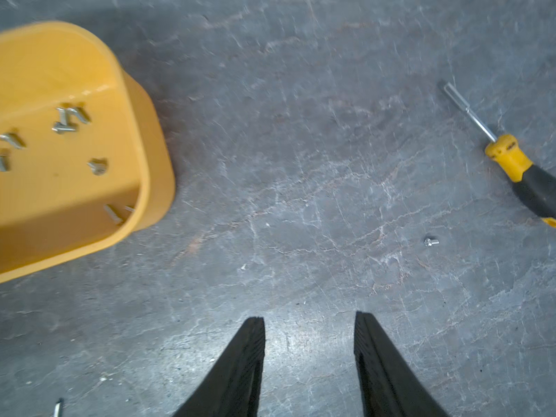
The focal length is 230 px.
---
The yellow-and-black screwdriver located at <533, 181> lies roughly 11 inches from the fingertips.
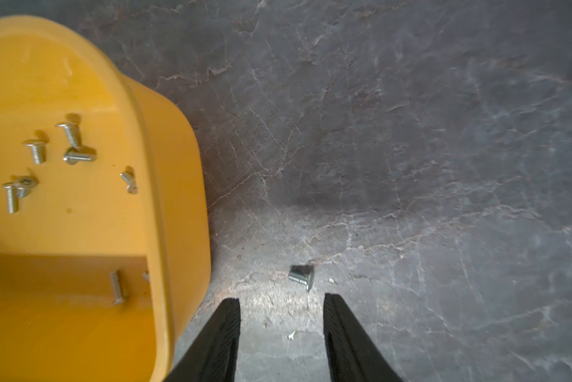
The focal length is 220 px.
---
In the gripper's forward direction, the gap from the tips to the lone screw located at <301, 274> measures 2 inches.
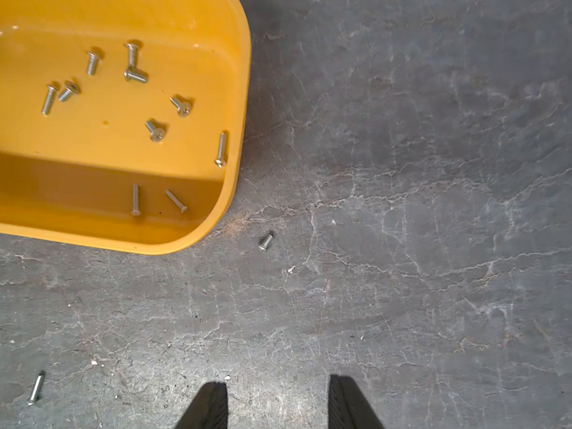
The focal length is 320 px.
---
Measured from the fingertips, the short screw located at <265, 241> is 6 inches away.
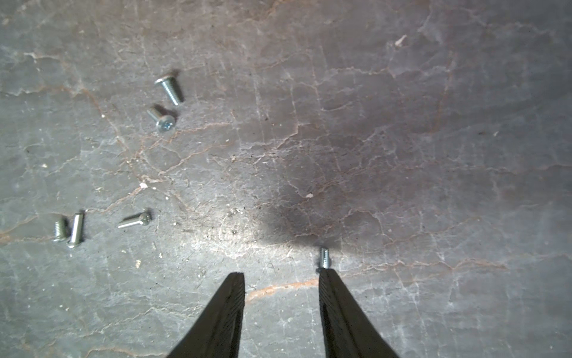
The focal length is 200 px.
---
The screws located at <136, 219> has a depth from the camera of 5 inches.
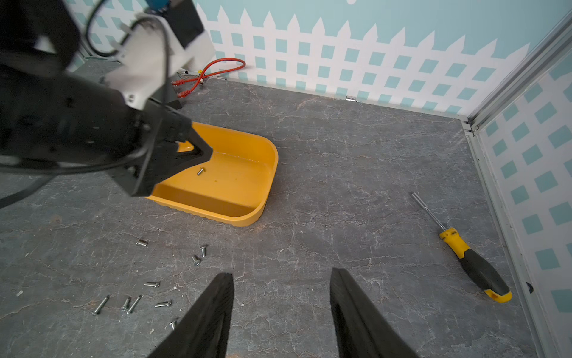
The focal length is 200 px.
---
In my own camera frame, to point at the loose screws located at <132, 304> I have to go down.
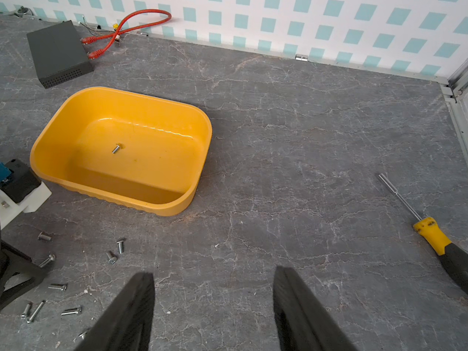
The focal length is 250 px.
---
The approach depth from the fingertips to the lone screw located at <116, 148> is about 12 inches.
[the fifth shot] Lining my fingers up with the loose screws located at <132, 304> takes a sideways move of 9 inches to the left.
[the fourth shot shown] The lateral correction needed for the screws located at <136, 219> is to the left.
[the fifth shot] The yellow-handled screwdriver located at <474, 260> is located 15 inches from the end effector's fingertips.
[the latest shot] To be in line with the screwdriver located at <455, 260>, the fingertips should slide 12 inches to the right.
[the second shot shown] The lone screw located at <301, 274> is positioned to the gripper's right.
